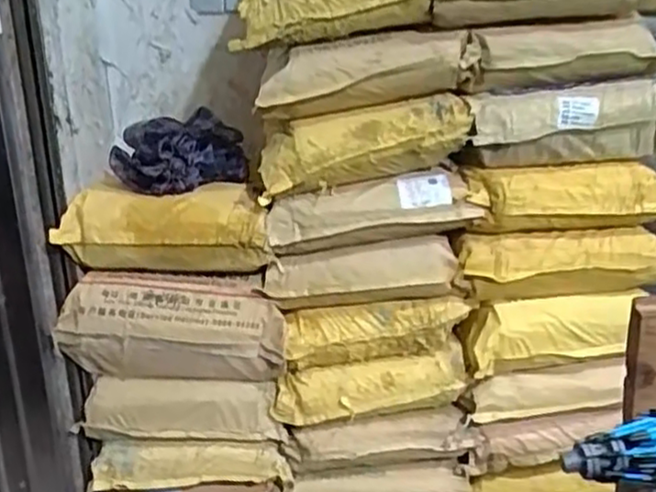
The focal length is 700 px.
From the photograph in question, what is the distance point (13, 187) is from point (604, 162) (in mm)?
1158

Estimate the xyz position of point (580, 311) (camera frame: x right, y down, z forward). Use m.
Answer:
(0.515, 0.134, 1.445)

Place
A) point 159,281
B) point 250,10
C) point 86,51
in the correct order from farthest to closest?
1. point 86,51
2. point 159,281
3. point 250,10

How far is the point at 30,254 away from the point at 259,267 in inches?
17.38

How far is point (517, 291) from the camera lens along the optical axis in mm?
1431

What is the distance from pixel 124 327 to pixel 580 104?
990 millimetres

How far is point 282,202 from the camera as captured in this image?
1361mm

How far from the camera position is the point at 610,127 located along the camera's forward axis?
4.626 feet

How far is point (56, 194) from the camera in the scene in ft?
4.41

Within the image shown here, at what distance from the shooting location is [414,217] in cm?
139.8

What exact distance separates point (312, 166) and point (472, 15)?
392 millimetres

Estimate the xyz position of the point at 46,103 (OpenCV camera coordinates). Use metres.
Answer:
(-0.533, -0.270, 1.320)

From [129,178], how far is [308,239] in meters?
0.37

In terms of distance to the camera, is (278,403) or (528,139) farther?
(278,403)

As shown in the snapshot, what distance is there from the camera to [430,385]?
1.46 m

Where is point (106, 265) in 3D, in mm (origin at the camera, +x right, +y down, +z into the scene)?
(-435, 39, 1376)

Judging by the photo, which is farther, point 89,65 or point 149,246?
point 89,65

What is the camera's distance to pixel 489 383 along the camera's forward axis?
56.74 inches

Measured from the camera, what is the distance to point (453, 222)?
4.647ft

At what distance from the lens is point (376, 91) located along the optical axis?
131.5 cm

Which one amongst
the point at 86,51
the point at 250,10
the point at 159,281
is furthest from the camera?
the point at 86,51

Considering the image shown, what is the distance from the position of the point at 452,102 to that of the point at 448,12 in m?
0.16

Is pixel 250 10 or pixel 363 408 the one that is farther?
pixel 363 408
